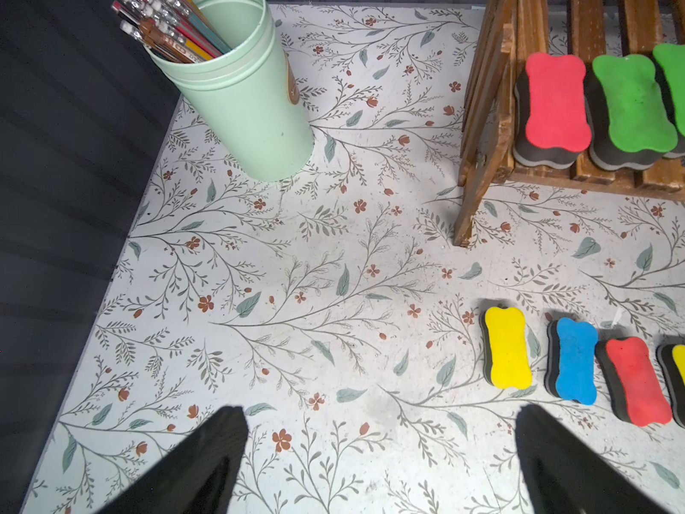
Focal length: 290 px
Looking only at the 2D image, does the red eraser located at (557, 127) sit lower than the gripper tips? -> No
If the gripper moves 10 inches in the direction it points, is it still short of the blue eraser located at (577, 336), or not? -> No
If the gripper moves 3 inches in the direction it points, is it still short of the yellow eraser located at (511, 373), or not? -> Yes
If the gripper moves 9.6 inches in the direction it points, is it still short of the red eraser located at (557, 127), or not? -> No
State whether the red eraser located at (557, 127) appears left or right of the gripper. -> Right
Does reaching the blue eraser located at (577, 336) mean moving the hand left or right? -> Right
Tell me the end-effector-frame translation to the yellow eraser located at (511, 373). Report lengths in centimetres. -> 12.8 centimetres to the right / 12.6 centimetres down / 13.3 centimetres forward
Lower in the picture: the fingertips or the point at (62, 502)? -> The point at (62, 502)
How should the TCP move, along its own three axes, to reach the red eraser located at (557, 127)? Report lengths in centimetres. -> 10.9 centimetres to the right / 7.5 centimetres up / 12.4 centimetres forward
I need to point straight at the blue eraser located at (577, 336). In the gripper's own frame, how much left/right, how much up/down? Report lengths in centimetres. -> 19.5 centimetres to the right / 10.2 centimetres down
